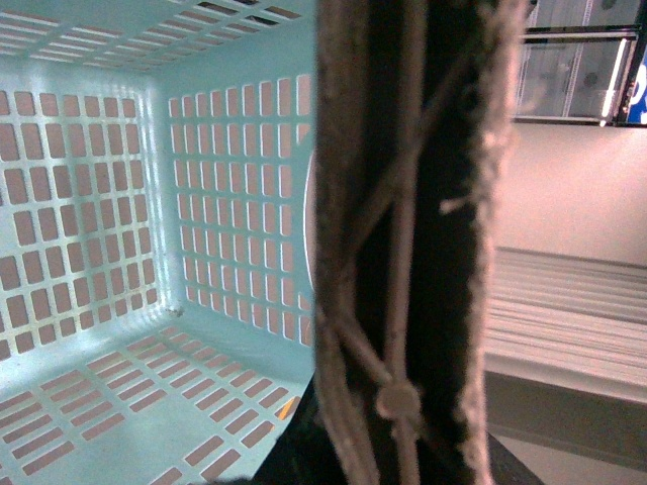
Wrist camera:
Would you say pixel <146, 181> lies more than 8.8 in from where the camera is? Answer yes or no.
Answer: yes
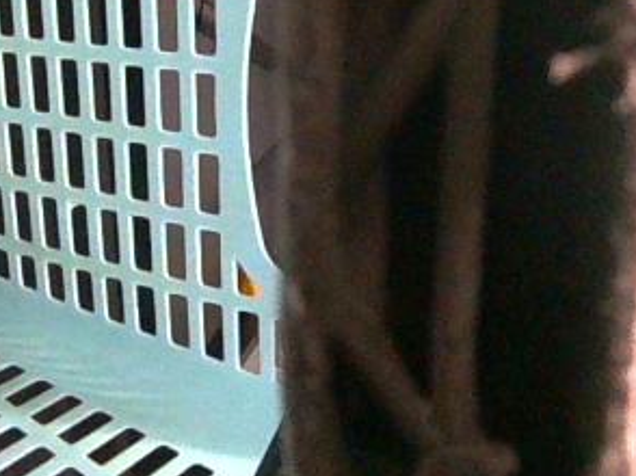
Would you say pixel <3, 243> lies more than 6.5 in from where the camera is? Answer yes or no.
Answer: yes
